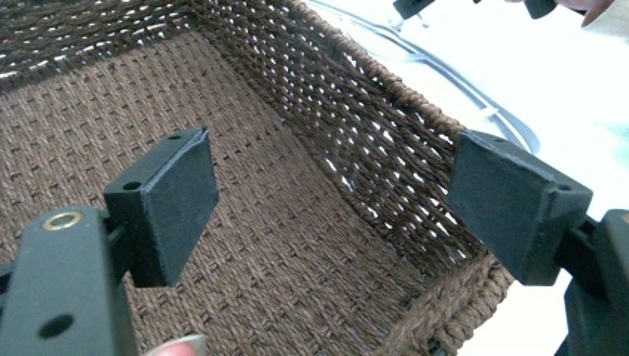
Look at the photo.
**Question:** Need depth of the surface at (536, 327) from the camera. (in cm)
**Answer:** About 22.5 centimetres.

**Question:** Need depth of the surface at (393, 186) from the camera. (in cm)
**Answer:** About 21.1 centimetres.

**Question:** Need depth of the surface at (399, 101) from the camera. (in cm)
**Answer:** About 17.2 centimetres.

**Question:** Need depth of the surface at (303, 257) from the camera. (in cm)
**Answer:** About 23.2 centimetres.

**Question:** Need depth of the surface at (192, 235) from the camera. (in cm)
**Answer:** About 9.4 centimetres.

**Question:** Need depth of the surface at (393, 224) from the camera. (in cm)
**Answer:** About 23.8 centimetres.

